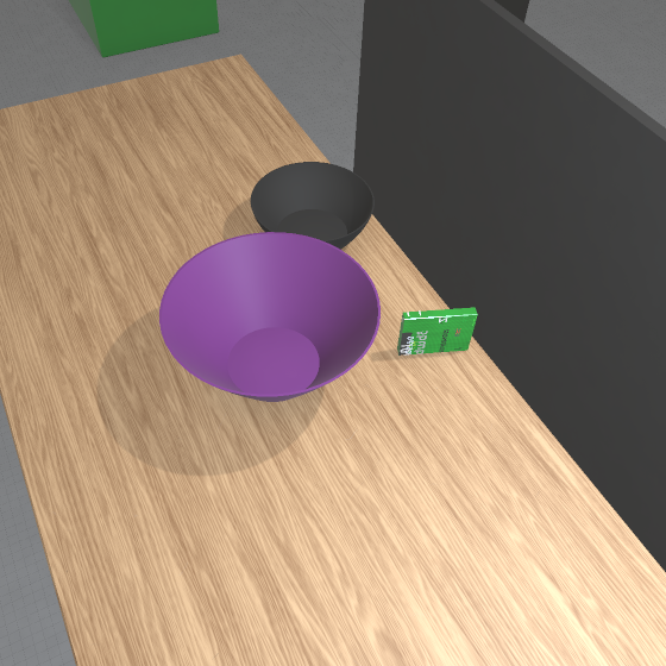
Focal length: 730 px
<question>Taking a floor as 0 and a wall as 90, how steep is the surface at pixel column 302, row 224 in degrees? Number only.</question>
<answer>0</answer>
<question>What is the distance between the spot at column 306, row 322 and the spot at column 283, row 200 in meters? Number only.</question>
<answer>0.236</answer>
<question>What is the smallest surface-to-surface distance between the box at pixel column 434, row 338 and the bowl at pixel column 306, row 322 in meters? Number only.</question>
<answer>0.048</answer>
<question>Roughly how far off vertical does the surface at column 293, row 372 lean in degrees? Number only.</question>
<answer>90</answer>
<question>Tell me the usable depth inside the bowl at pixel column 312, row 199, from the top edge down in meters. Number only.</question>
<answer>0.060</answer>
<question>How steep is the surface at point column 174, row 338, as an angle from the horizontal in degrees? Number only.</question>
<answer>59</answer>
